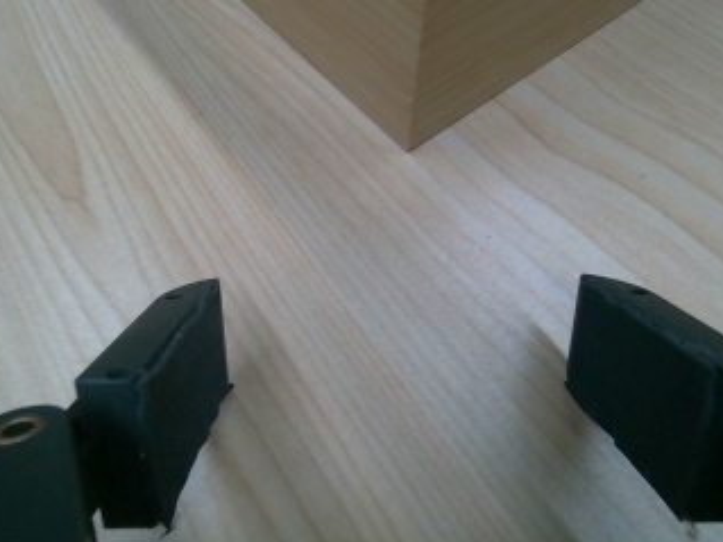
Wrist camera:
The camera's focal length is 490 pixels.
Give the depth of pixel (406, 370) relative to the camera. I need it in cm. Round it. 10cm.
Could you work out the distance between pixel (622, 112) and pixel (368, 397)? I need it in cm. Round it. 10cm.
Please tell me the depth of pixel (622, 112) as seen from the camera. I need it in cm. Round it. 14cm.
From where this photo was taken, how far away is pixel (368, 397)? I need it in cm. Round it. 10cm.
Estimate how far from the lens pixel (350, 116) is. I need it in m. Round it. 0.14m.
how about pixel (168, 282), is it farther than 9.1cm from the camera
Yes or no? Yes.
